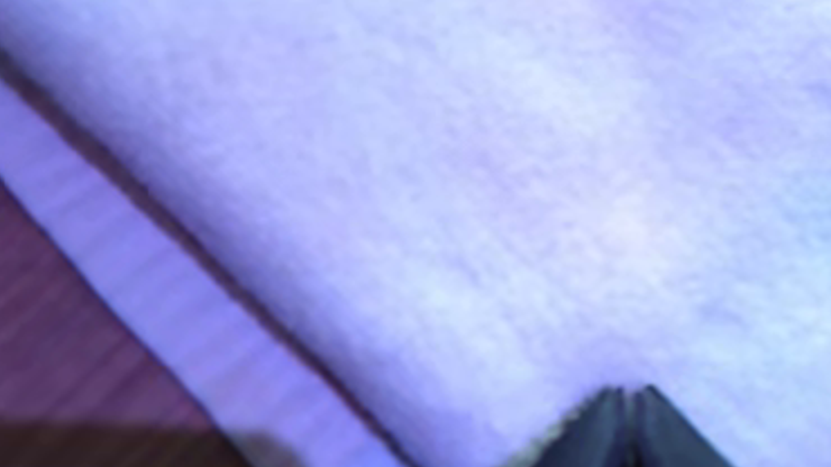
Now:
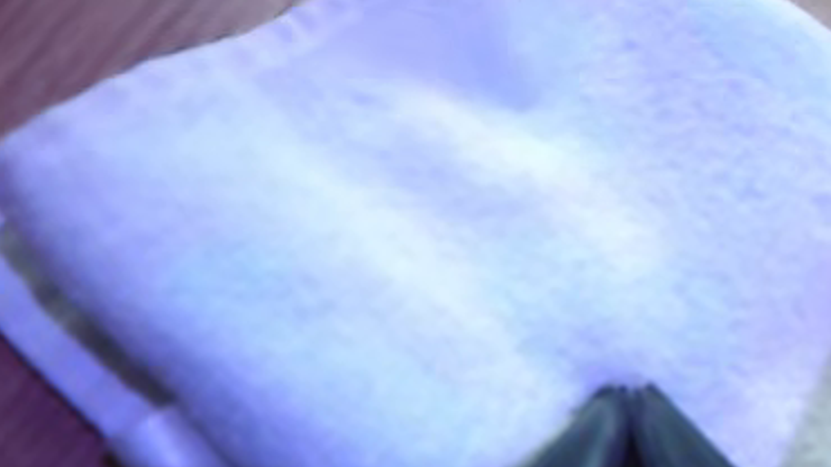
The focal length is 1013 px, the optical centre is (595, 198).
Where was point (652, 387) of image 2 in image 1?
moved
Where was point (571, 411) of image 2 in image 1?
moved
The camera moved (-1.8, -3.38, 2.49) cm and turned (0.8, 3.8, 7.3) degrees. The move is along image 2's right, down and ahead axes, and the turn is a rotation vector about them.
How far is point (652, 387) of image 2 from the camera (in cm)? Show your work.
Same point in image 1: it moved, so can't triangulate
Depth by eye: about 13.1 cm
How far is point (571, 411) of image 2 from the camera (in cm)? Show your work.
Same point in image 1: it moved, so can't triangulate
Depth by eye: about 12.5 cm
